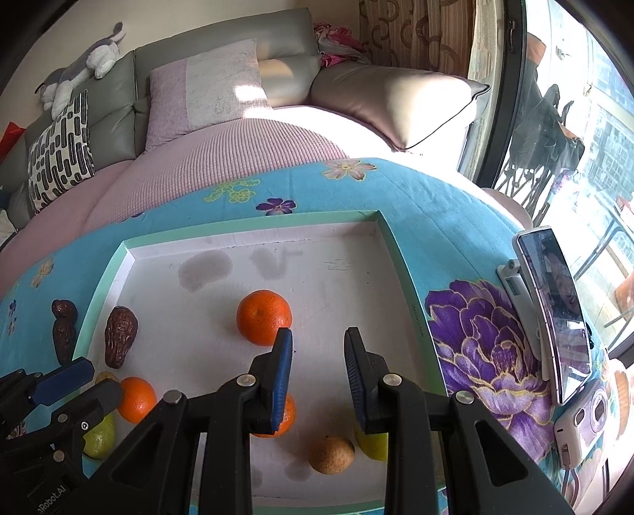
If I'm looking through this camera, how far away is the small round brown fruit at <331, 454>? 103 mm.
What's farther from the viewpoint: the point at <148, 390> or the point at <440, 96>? The point at <440, 96>.
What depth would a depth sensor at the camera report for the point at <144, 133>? 631 mm.
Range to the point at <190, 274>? 217 mm.
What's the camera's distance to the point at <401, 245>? 229 mm.
